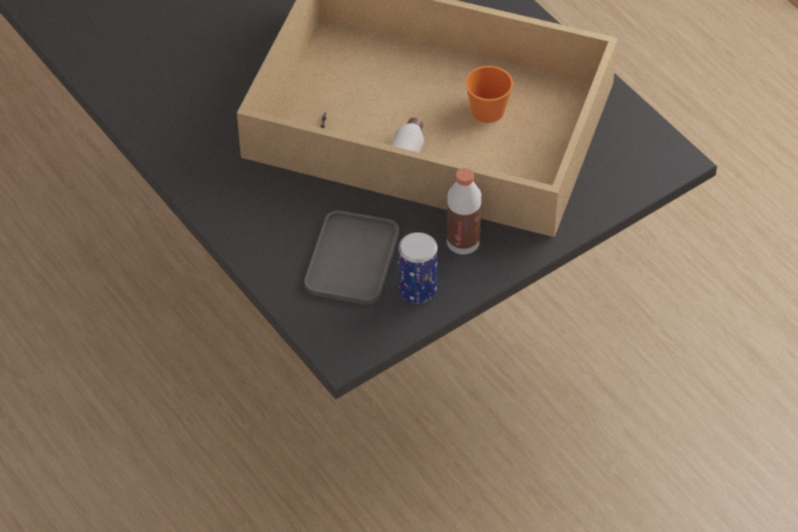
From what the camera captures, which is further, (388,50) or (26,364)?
(26,364)

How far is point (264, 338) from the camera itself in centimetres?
442.1

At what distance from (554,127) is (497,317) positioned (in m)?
0.62

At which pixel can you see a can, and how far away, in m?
(417, 268), 3.625 m

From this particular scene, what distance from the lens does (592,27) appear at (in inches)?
196.39

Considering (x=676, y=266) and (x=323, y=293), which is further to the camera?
(x=676, y=266)

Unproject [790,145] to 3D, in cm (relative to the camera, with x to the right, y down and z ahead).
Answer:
(87.3, -27.0, 475.1)

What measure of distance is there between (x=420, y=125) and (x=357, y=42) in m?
0.28

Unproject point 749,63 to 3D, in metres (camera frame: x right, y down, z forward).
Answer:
(0.808, -0.467, 4.910)

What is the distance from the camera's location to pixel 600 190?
3.87m

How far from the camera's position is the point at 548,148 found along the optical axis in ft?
12.89

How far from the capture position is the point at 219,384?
14.268 ft

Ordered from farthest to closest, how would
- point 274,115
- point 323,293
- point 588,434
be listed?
point 588,434 → point 274,115 → point 323,293

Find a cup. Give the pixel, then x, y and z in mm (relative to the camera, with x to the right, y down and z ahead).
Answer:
(489, 92), at (169, -325, 3995)

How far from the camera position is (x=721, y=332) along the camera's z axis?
14.517 ft

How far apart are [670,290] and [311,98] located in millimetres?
955

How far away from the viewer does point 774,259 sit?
4.54m

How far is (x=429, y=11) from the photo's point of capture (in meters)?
4.03

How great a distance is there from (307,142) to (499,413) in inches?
31.16
